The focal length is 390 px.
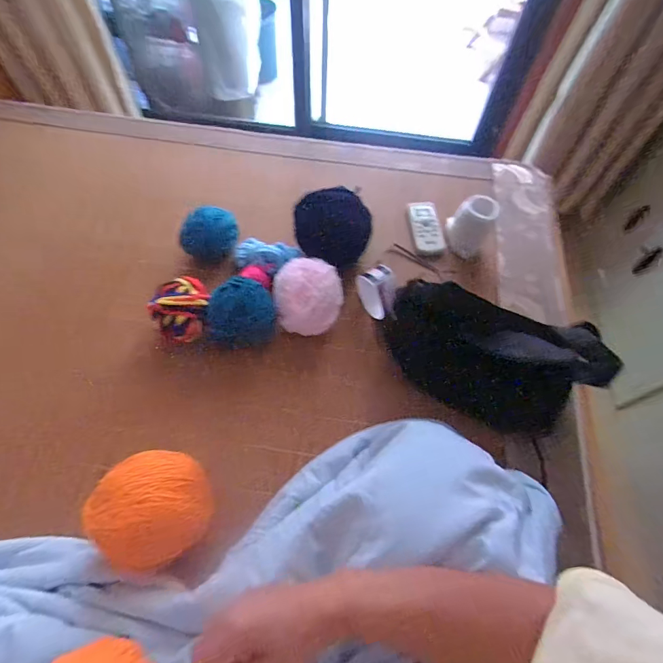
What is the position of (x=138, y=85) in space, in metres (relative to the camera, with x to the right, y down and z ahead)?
(-0.838, -1.068, 1.704)

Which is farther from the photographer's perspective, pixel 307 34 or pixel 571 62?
pixel 307 34

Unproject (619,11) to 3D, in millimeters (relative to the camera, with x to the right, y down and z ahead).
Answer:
(637, -706, 864)

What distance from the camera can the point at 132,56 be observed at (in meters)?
1.63

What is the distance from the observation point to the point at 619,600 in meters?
0.28

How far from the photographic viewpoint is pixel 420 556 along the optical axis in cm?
39.1

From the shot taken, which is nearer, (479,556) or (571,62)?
(479,556)

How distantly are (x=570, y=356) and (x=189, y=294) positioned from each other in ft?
1.84

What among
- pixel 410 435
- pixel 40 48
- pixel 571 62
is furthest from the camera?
pixel 40 48

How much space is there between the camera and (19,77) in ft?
4.09

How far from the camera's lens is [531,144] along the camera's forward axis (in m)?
1.17

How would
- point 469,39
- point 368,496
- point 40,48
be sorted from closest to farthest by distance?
point 368,496 → point 40,48 → point 469,39

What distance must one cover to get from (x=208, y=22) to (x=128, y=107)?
0.55 metres

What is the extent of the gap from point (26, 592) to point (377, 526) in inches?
15.94

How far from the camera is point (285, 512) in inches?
20.64

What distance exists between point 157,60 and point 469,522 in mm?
2039

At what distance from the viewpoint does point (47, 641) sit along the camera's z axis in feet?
1.35

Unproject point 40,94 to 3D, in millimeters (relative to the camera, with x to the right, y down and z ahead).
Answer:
(-955, -777, 1285)

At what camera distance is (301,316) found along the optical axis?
0.60 meters

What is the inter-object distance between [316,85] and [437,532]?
1589 millimetres

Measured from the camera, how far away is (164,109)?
5.838 ft

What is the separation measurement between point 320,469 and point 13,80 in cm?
157.1
